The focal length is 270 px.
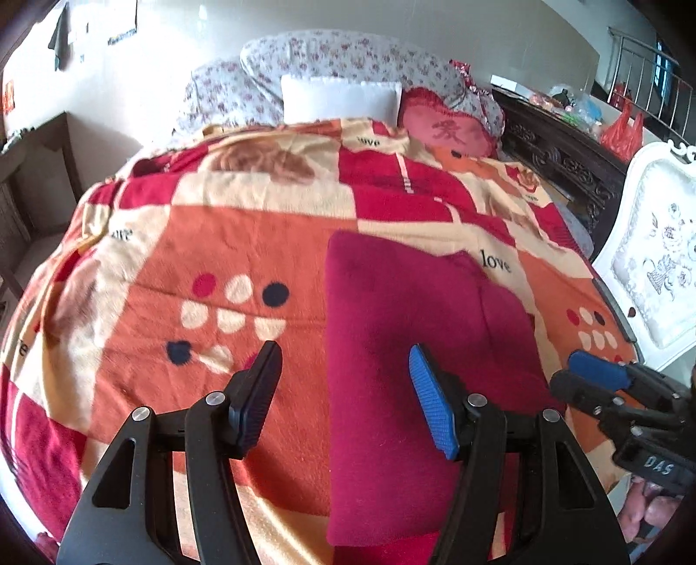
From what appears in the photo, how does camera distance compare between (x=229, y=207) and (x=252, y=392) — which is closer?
(x=252, y=392)

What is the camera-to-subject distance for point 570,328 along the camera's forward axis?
0.300 m

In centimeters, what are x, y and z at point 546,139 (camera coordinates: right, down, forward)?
(93.2, -66.7, 83.3)

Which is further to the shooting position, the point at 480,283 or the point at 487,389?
the point at 480,283

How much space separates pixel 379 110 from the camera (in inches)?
29.07

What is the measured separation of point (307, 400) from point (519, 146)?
1.481 metres

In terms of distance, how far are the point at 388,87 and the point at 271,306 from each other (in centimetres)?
88.8

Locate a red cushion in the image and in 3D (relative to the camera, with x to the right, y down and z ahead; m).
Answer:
(448, 130), at (0.369, -0.549, 0.787)

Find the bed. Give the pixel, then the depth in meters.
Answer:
(130, 243), 0.271 meters

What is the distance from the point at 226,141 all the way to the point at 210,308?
13.52 inches

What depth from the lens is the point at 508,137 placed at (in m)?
1.077

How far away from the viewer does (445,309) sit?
0.204 metres

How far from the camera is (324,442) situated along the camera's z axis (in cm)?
18.2

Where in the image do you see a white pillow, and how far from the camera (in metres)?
(342, 98), 0.696 metres

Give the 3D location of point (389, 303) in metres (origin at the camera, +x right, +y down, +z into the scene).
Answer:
(0.035, 0.014, 0.203)

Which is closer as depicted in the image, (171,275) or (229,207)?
(171,275)

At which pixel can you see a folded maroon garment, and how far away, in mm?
(404, 330), 187 mm

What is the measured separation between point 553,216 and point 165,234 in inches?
33.29

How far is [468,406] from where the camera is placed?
0.072 m

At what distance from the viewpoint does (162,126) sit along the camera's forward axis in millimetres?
880

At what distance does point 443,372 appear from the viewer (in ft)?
0.309

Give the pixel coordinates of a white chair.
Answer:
(653,270)
